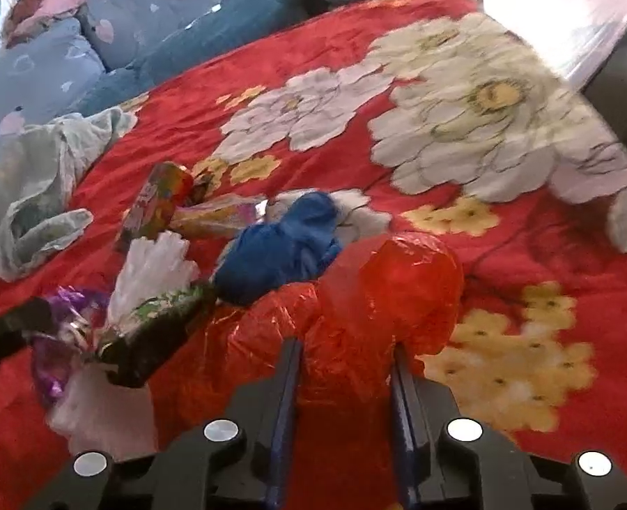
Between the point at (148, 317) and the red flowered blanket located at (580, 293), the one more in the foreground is the red flowered blanket located at (580, 293).
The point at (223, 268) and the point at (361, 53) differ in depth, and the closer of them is the point at (223, 268).
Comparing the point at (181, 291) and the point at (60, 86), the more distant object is the point at (60, 86).
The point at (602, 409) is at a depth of 11.7 centimetres.
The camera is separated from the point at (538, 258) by 17.2 centimetres.
